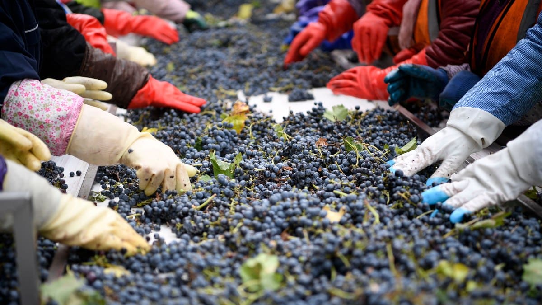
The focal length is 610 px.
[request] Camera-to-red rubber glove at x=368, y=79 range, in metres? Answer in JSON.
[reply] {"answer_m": 1.74}
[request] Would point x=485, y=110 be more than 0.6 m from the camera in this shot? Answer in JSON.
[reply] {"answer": true}
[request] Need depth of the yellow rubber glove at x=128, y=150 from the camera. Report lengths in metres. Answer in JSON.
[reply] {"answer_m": 1.29}
